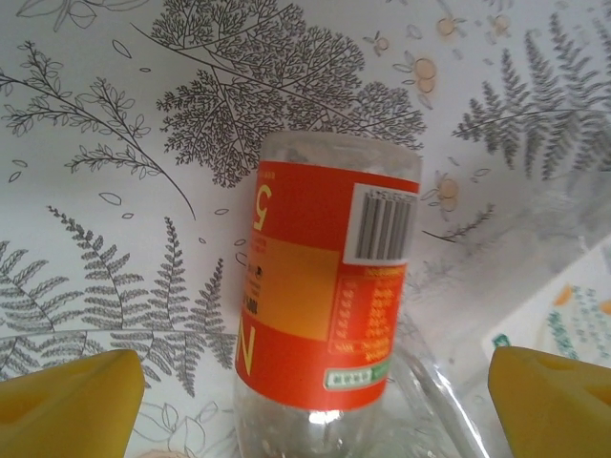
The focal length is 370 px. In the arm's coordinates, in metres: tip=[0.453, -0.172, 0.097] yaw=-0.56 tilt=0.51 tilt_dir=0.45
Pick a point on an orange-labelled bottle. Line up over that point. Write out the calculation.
Orange-labelled bottle: at (325, 277)
Spot straight below the gripper: (296, 341)
Error right in the image ≈ 0.008 m
Error up in the image ≈ 0.021 m
Image right, in the arm's axes = (cos(yaw), sin(yaw)) = (cos(-0.56), sin(-0.56)) = (0.847, -0.531)
Image up, in the arm's axes = (-sin(yaw), cos(yaw)) = (0.531, 0.847)
Move = error right · image right + error up · image up = 0.008 · (0.847, -0.531) + 0.021 · (0.531, 0.847) = (0.018, 0.014) m
Target = tip + move = (0.453, -0.172) + (0.018, 0.014) = (0.471, -0.158) m
Length of the move = √(0.018² + 0.014²) = 0.023 m
Lined up to begin with (within 0.02 m)? 0.023 ≥ 0.02, so no
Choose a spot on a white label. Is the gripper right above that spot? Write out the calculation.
White label: at (558, 329)
Spot straight below the gripper: (296, 341)
Error right in the image ≈ 0.109 m
Error up in the image ≈ -0.007 m (measured in the arm's xy plane; from this camera angle, the point appears above the landing spot)
Image right, in the arm's axes = (cos(yaw), sin(yaw)) = (cos(-0.56), sin(-0.56)) = (0.847, -0.531)
Image up, in the arm's axes = (-sin(yaw), cos(yaw)) = (0.531, 0.847)
Move = error right · image right + error up · image up = 0.109 · (0.847, -0.531) + (-0.007) · (0.531, 0.847) = (0.089, -0.064) m
Target = tip + move = (0.453, -0.172) + (0.089, -0.064) = (0.542, -0.236) m
Length of the move = √(0.089² + (-0.064)²) = 0.110 m
Lined up (within 0.02 m)? 0.110 ≥ 0.02, so no
